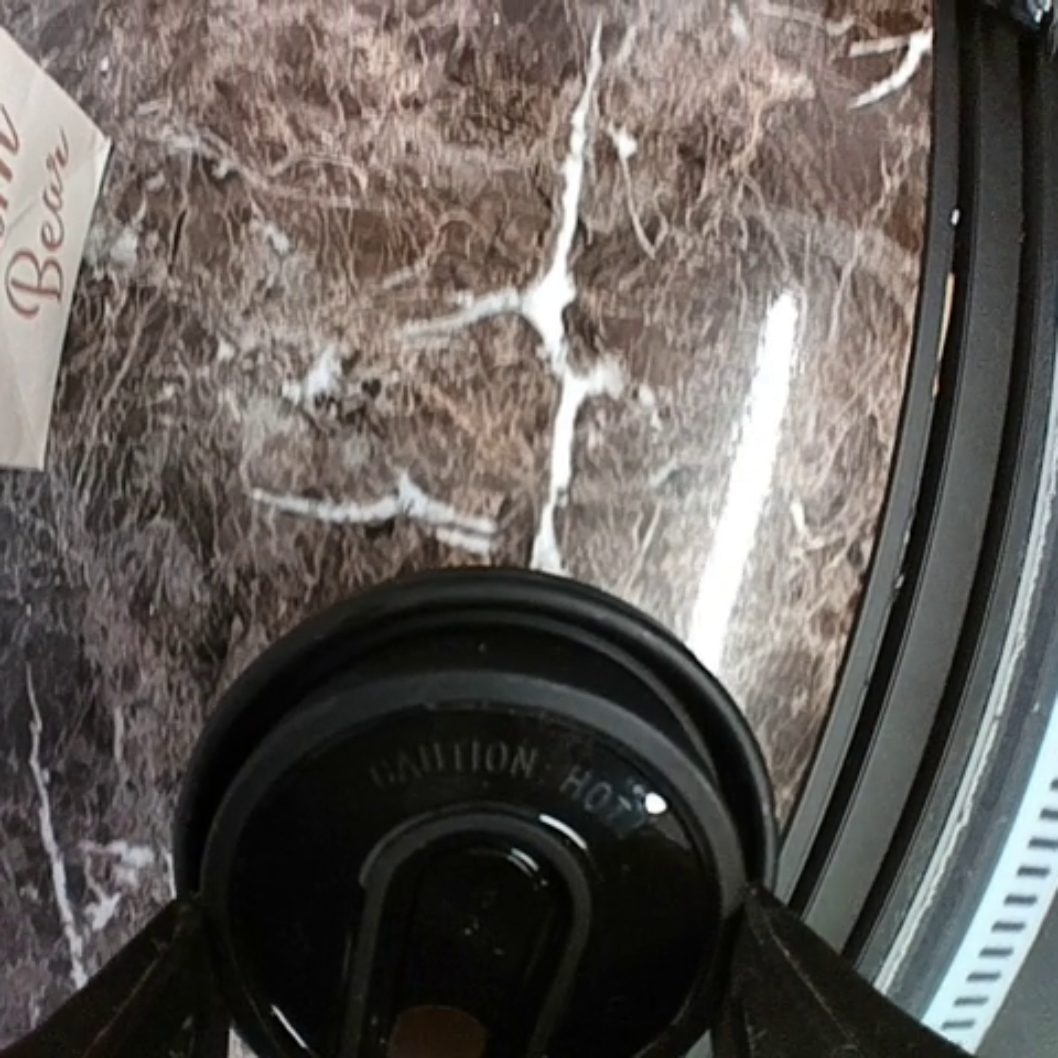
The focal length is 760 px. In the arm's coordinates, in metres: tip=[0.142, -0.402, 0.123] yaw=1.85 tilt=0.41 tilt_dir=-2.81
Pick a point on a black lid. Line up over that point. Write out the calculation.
Black lid: pixel (472, 816)
Spot straight below the gripper: (471, 932)
Offset right in the picture: about 0.001 m
Offset up in the picture: about 0.022 m
Picture right, in the arm's axes = (cos(yaw), sin(yaw)) = (cos(1.85), sin(1.85)) = (-0.276, 0.961)
Picture up, in the arm's axes = (-sin(yaw), cos(yaw)) = (-0.961, -0.276)
Move = offset right * picture right + offset up * picture up = 0.001 * (-0.276, 0.961) + 0.022 * (-0.961, -0.276) = (-0.021, -0.005) m
Target = tip + move = (0.142, -0.402) + (-0.021, -0.005) = (0.121, -0.407) m
Length of the move = sqrt((-0.021)^2 + (-0.005)^2) = 0.022 m
Lined up already (within 0.02 m)? 0.022 >= 0.02, so no
